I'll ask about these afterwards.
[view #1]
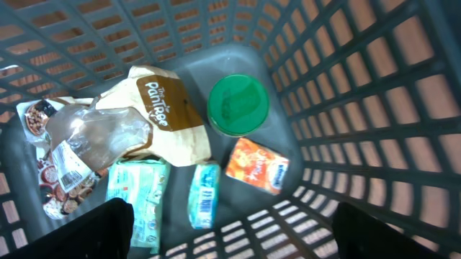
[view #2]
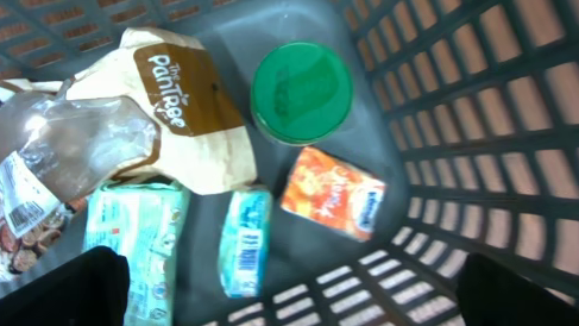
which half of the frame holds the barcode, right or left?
left
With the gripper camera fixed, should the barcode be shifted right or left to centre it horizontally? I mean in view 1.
right
